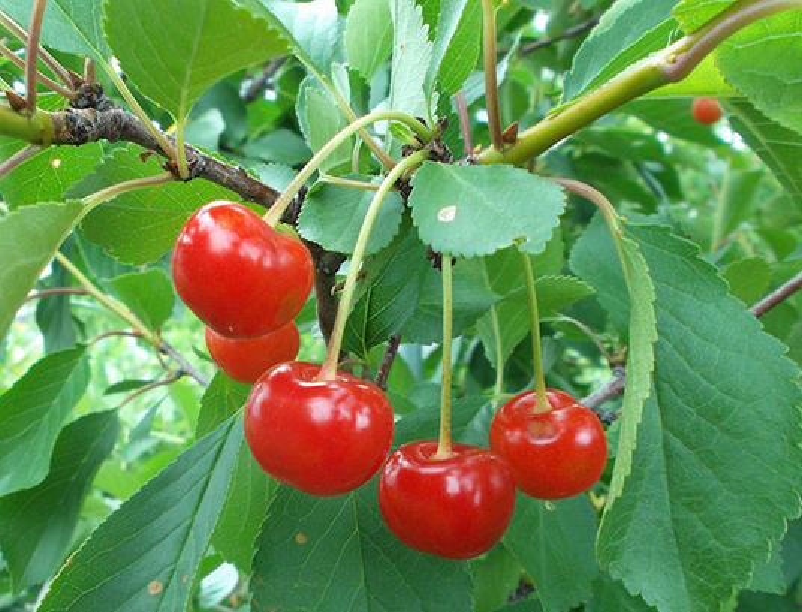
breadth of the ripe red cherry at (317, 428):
2.1 cm.
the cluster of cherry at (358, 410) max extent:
6.6 cm.
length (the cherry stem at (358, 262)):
3.7 cm.
